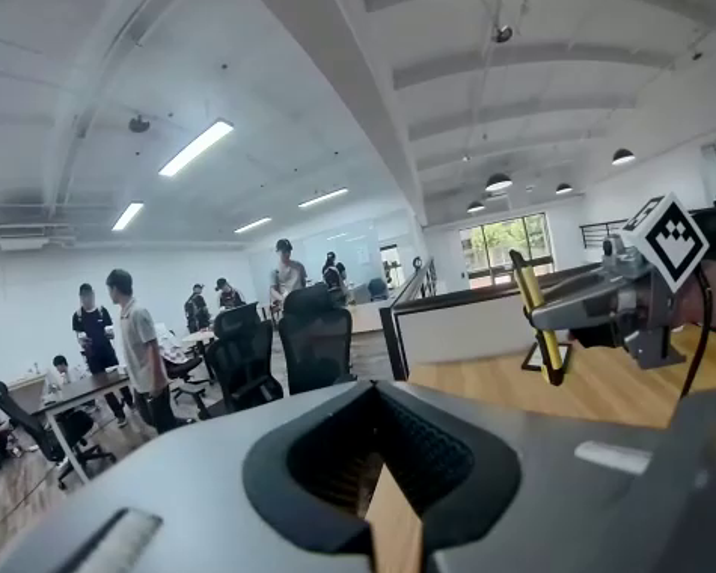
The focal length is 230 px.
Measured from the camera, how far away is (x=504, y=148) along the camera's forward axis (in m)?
4.499

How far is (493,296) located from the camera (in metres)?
0.821

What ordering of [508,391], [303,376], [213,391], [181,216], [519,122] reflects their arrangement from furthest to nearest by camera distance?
[181,216] → [519,122] → [213,391] → [303,376] → [508,391]

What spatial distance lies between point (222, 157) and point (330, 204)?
10.081ft

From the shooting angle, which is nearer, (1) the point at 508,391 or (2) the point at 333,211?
(1) the point at 508,391

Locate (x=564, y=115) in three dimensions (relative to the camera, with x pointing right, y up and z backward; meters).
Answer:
(4.577, 3.861, -3.128)

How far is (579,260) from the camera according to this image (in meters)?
5.603

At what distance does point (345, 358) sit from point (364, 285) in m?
4.595

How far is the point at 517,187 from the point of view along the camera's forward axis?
5714mm

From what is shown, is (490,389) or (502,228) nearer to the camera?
(490,389)

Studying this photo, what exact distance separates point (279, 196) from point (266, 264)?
197.5 centimetres

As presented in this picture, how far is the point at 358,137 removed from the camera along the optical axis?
13.095 ft

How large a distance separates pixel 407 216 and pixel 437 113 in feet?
8.557

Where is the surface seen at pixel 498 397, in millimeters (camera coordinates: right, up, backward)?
(421, -347, -587)

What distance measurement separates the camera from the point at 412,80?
2.541m

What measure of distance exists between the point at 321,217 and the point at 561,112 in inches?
255.24

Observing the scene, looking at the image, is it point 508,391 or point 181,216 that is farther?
point 181,216

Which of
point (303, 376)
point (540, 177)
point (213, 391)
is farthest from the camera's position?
point (540, 177)

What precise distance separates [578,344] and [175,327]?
20.808ft

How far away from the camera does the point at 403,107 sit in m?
3.239

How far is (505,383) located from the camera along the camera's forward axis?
63.3 cm

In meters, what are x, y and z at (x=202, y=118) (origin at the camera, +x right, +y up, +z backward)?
(-2.214, 2.285, -2.407)

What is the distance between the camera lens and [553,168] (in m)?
5.305
